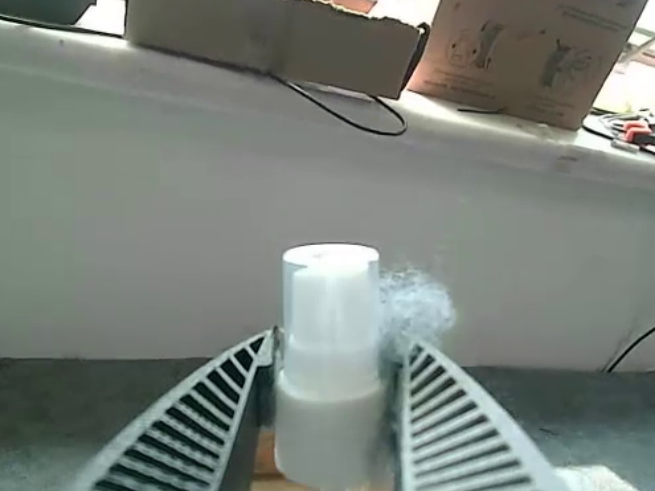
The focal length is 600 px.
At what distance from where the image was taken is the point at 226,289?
1.667 ft

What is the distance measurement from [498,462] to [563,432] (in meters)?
0.565

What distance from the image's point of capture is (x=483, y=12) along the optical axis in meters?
0.472

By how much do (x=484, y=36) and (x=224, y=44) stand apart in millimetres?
220

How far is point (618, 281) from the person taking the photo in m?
0.652

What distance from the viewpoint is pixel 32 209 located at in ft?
1.389

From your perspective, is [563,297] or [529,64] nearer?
[529,64]

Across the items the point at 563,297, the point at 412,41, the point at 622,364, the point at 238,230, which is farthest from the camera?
the point at 622,364

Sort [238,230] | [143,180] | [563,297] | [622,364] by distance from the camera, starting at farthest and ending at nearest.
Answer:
[622,364] → [563,297] → [238,230] → [143,180]

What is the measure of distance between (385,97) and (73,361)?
33.1 centimetres

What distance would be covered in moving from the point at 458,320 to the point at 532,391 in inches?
4.78

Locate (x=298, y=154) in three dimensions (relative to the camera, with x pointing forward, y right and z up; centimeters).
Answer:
(46.1, -2.3, 7.0)

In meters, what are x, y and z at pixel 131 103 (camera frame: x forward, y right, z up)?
(0.405, -0.133, 0.096)

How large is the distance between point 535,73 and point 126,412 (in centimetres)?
43.0

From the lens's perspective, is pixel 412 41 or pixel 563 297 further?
pixel 563 297

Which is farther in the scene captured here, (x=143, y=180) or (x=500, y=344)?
(x=500, y=344)

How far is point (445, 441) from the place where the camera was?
0.098m

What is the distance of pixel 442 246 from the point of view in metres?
0.555

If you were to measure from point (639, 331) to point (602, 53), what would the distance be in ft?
1.168

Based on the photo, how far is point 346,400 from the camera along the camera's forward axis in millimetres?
116

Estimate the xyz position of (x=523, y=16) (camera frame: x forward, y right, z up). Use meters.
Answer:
(0.478, 0.152, 0.178)

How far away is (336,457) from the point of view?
4.67 inches

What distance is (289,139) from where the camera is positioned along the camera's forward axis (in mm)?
453
